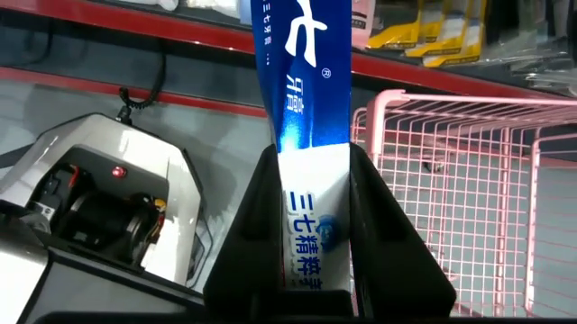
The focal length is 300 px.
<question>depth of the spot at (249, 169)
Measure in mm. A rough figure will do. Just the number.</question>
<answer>1050</answer>
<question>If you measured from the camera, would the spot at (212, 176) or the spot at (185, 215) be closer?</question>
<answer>spot at (185, 215)</answer>
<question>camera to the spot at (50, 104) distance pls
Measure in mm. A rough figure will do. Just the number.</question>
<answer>943</answer>
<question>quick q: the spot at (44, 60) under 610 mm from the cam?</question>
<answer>No.</answer>
